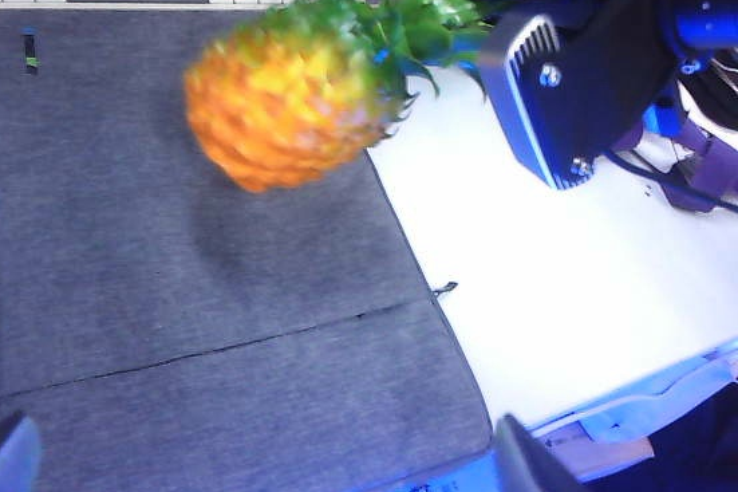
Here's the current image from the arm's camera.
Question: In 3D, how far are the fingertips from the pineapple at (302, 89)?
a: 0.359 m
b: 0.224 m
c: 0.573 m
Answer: b

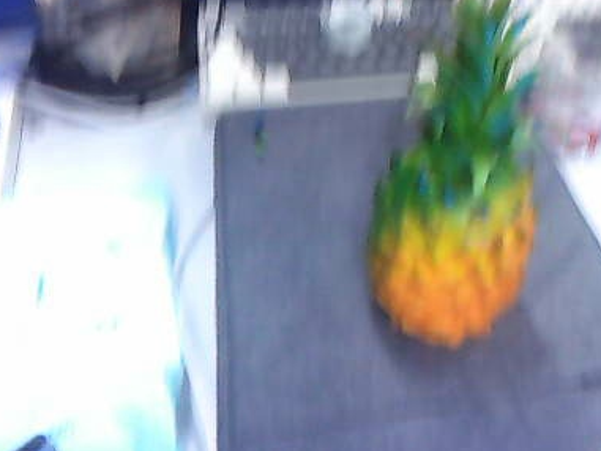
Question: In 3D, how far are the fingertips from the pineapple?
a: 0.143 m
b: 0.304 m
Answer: b

